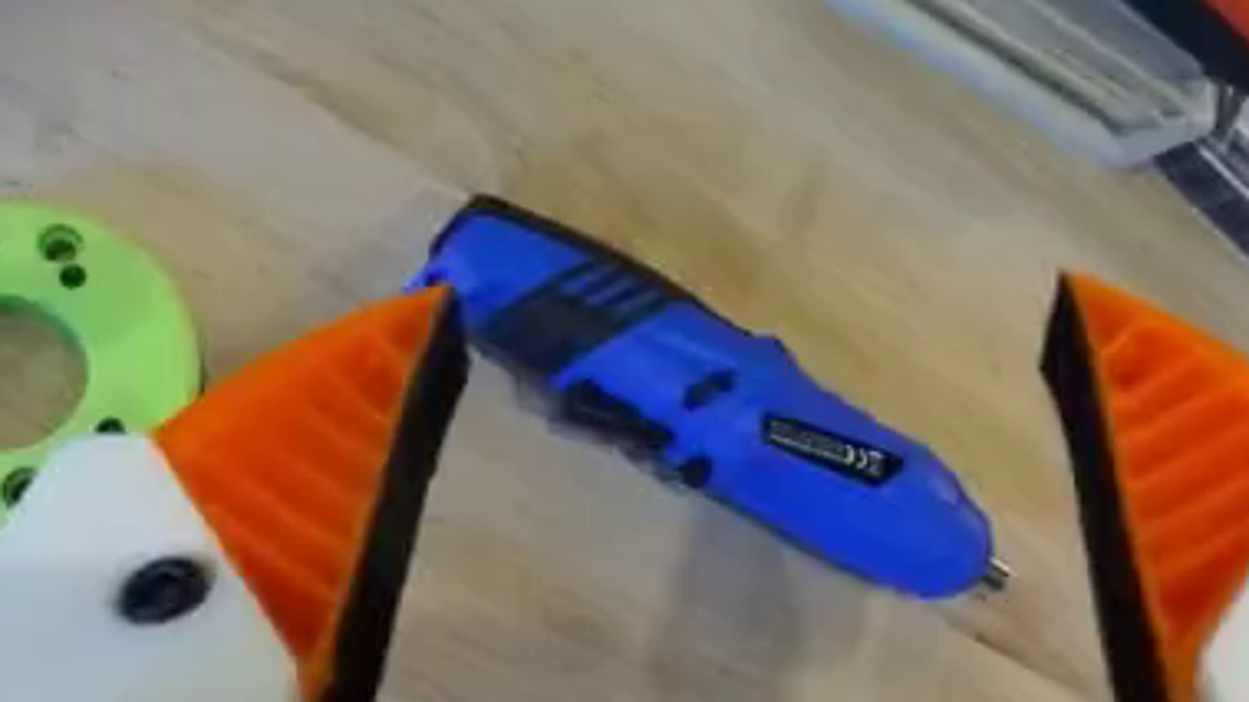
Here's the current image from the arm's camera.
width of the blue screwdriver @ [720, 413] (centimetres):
5.0
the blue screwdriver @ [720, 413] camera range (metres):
0.351
